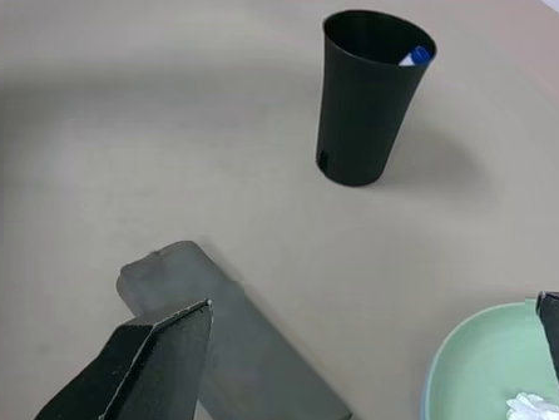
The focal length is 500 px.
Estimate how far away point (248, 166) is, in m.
0.407
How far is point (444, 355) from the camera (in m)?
0.283
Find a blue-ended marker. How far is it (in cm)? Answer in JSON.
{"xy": [420, 57], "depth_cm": 34.9}
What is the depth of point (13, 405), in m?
0.256
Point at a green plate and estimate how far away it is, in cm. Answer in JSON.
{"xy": [493, 357], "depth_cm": 30.6}
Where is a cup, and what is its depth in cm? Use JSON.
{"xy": [367, 90], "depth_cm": 34.1}
